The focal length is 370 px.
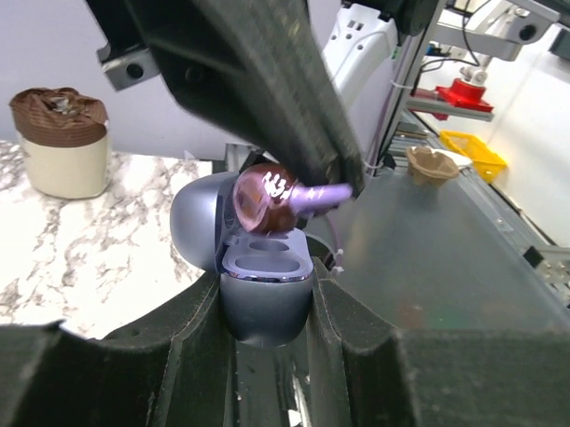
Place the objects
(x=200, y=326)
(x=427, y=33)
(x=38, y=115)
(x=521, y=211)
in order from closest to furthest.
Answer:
(x=200, y=326)
(x=38, y=115)
(x=427, y=33)
(x=521, y=211)

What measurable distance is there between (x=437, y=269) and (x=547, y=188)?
2.192 m

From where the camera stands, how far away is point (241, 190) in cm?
9.1

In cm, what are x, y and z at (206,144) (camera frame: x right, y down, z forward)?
(-15.2, -13.5, 71.2)

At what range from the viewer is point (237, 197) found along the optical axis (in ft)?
0.305

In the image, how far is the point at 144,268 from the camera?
0.449 metres

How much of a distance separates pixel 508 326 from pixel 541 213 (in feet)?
7.224

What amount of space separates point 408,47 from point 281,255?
62.3cm

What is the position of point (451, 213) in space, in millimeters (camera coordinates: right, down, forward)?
(323, -1, 707)

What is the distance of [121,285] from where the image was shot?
42.1 centimetres

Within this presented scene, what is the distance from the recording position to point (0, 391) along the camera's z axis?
0.031 m

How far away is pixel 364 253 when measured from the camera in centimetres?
55.6

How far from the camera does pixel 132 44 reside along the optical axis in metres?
0.131

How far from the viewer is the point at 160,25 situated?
0.113 m

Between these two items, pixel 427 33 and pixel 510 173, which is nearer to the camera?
pixel 427 33

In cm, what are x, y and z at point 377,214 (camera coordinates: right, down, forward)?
(16.3, 0.3, 64.7)

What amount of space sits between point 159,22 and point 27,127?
441 millimetres

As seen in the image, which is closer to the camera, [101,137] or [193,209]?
[193,209]

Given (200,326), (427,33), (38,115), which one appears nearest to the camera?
(200,326)

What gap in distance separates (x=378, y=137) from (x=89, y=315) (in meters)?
0.577

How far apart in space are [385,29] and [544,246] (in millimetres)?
493

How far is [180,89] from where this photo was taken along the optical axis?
0.128 metres

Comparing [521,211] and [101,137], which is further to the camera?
[521,211]
